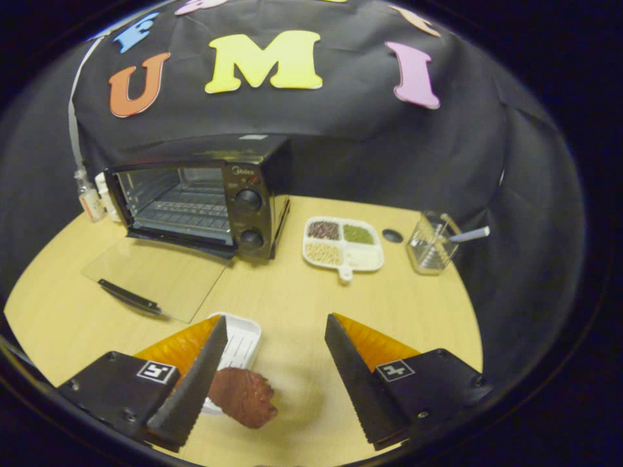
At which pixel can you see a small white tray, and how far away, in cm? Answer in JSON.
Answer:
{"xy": [239, 344], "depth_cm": 21.5}

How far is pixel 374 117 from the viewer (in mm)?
511

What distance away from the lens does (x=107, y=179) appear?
0.25m

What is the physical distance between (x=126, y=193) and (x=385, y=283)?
55.4 cm

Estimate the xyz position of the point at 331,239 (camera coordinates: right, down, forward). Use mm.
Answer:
(38, 12, 402)

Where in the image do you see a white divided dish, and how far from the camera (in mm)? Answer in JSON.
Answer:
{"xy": [377, 257], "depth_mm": 380}

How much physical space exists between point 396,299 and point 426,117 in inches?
24.51

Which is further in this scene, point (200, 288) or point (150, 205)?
point (150, 205)

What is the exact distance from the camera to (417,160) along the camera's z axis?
23.17 inches

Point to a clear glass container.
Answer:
(430,246)

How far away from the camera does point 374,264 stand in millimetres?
368

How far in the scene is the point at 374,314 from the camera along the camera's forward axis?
0.29 meters

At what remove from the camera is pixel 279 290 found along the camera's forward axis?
0.32 metres

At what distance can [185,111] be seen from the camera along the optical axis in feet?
1.53

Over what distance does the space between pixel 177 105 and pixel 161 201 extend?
406 millimetres

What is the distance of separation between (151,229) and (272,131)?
0.45m

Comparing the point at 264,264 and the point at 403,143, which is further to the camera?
the point at 403,143

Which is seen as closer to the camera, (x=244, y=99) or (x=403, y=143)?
(x=244, y=99)

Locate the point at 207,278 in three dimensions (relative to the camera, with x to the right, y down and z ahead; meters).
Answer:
(-0.171, 0.088, 0.313)

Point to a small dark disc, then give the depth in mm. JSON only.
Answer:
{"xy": [392, 235], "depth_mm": 468}

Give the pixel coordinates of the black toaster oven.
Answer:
(221, 200)

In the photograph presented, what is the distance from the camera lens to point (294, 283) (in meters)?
0.33
